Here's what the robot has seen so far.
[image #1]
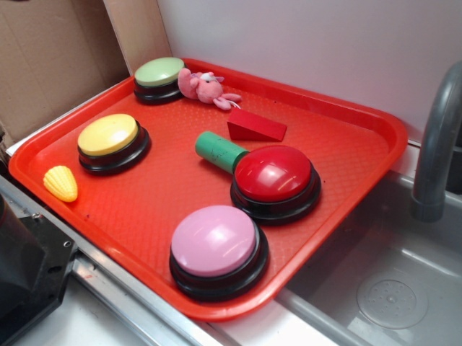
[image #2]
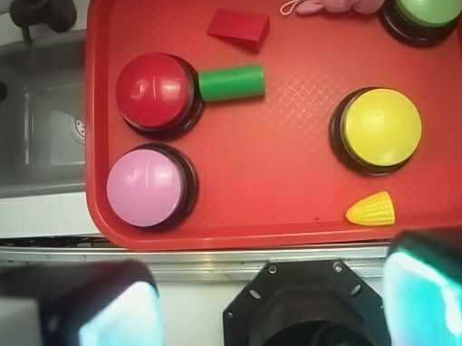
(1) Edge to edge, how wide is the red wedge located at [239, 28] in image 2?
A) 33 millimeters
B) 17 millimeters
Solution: A
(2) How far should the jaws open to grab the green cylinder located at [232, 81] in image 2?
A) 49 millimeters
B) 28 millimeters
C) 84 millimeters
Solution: B
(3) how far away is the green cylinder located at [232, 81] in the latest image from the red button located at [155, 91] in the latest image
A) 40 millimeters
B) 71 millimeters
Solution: B
